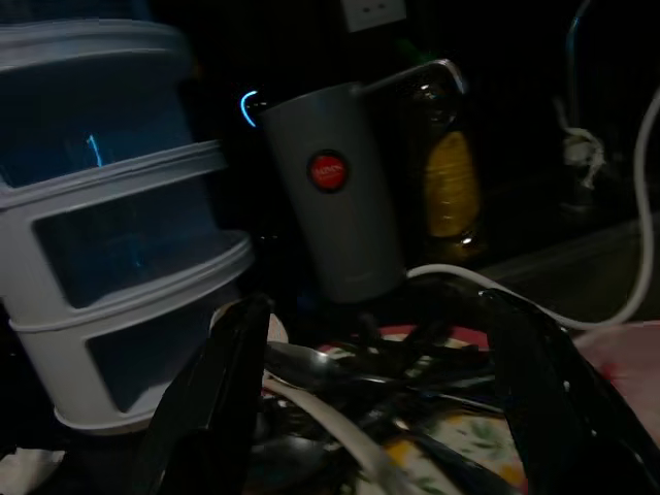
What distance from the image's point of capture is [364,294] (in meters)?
0.492

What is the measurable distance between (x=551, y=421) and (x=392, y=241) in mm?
430

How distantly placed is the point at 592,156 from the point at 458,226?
0.201 m

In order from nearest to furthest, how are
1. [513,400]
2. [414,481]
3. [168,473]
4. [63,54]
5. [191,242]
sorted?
[168,473], [513,400], [414,481], [63,54], [191,242]

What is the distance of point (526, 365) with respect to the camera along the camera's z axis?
8.1 centimetres

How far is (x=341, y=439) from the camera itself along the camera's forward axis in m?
0.227

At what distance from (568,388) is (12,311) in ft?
1.341

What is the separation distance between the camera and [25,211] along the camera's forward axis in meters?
0.303

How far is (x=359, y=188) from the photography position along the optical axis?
0.460m

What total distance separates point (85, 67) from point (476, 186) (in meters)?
0.457

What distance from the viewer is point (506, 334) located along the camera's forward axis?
8.9 cm

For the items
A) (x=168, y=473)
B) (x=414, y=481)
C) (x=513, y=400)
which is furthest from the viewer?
(x=414, y=481)

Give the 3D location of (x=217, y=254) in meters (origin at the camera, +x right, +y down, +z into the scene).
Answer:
(-0.113, 0.008, 0.404)

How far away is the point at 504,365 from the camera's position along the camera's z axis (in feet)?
0.296

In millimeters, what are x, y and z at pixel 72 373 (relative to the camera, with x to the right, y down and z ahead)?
(-214, 105, 342)

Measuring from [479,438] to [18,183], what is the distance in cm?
36.4

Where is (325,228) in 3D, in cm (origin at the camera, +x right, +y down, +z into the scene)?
(-1.0, -2.0, 47.1)

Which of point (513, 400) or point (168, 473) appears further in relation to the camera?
point (513, 400)

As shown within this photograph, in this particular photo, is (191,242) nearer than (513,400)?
No

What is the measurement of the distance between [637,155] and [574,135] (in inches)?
3.11

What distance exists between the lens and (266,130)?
0.458 metres

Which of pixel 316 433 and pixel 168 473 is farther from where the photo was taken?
pixel 316 433

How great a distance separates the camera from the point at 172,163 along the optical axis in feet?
1.160
